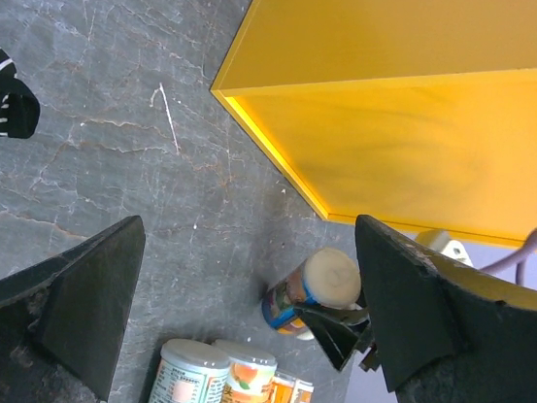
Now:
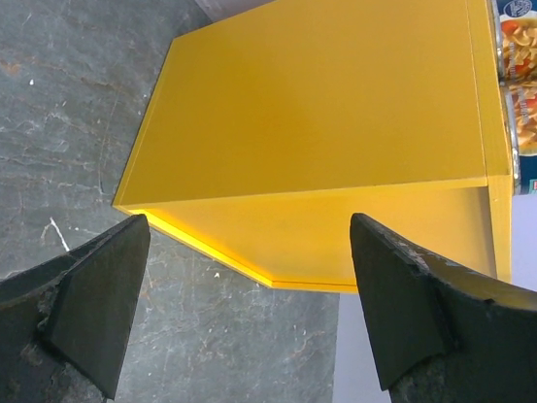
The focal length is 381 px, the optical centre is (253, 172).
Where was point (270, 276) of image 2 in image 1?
[327, 207]
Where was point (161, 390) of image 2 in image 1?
[225, 280]
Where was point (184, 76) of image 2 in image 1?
out of view
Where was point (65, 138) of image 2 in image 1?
[180, 10]
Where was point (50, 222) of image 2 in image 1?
[160, 88]
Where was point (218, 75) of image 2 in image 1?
out of view
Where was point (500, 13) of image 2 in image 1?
out of view
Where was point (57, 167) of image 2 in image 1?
[171, 36]
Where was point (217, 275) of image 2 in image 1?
[283, 191]
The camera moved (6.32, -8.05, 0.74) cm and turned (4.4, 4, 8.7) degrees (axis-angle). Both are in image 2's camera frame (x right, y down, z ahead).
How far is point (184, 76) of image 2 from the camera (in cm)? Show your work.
Same point in image 1: out of view, so can't triangulate
Estimated depth ≈ 44.0 cm
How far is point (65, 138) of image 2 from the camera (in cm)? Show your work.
Same point in image 1: (180, 10)
Lens distortion: small
Corrected for the turn = (180, 10) rotated by (-4.4, -4, -8.7) degrees = (133, 55)
Disparity in y = 55 − 138 = -83 px
Pixels from centre = 55 − 172 = -117 px
Depth = (focal length × move down − pixels from centre × move ahead) ÷ disparity = (381 × (-8.05) − (-117) × 0.74) ÷ (-83) = (-3067.05 − (-86.58)) ÷ (-83) = -2980.47 ÷ (-83) = 35.9 cm
